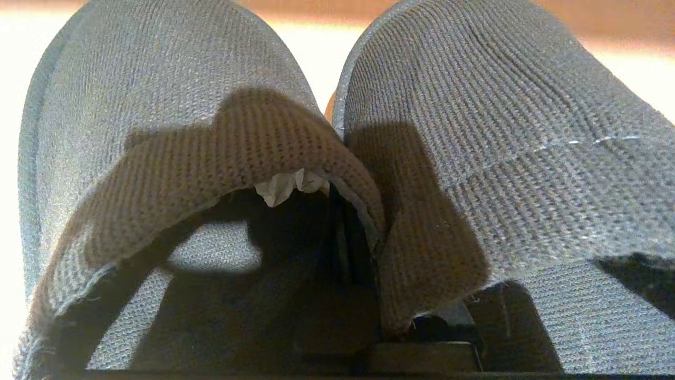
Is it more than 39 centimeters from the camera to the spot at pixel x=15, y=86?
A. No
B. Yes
A.
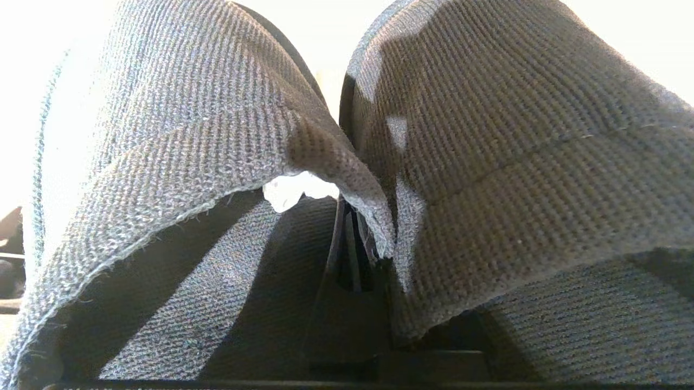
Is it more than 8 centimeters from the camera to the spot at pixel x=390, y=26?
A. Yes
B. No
A.
